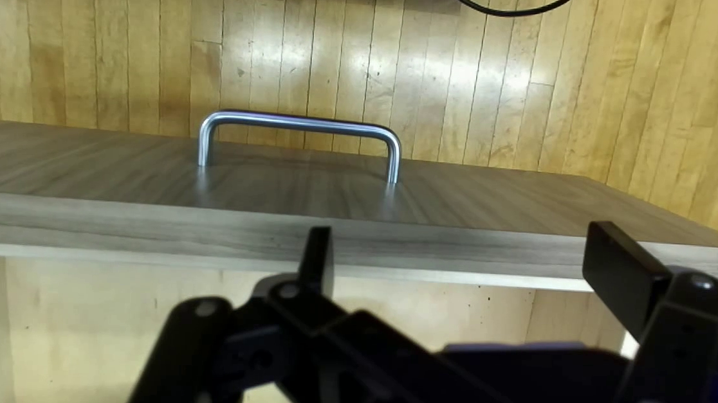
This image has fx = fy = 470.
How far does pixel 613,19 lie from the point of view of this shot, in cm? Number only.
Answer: 99.0
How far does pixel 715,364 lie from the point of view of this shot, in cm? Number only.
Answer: 8.4
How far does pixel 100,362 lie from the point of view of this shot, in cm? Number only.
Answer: 34.1
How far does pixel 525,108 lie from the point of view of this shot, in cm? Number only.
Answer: 103.1
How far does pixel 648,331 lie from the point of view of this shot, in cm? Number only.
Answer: 9.1
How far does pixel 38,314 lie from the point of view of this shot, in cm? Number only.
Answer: 33.1
